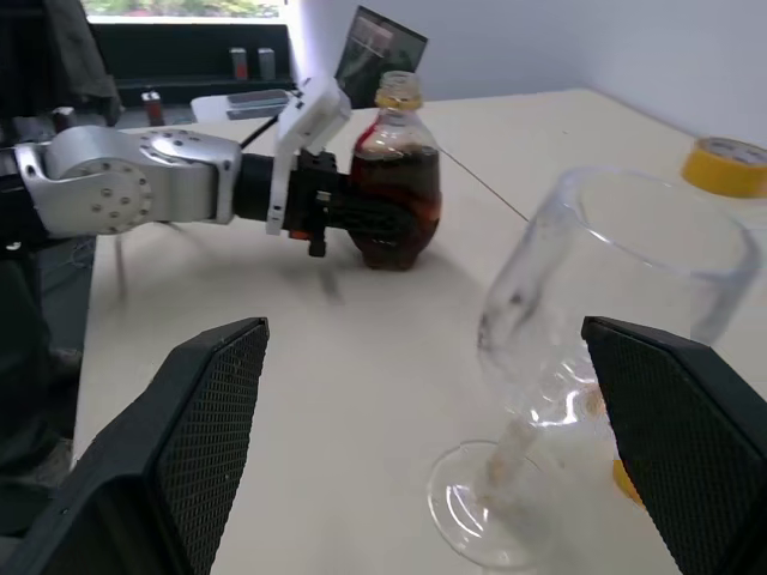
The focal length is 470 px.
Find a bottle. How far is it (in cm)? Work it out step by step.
Location: (396, 162)
Edges: (351, 172), (439, 170)
Size in pixels = √((439 − 351)² + (172 − 170)²) = 88 px
Actual size ≈ 7.0 cm
Depth = focal length × actual size ÷ size in pixels = 470 × 7.0 ÷ 88 = 37.4 cm
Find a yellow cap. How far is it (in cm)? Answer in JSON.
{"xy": [723, 167], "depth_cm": 55.8}
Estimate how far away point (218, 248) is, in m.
0.419
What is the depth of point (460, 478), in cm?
26.4
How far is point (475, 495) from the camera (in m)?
0.258
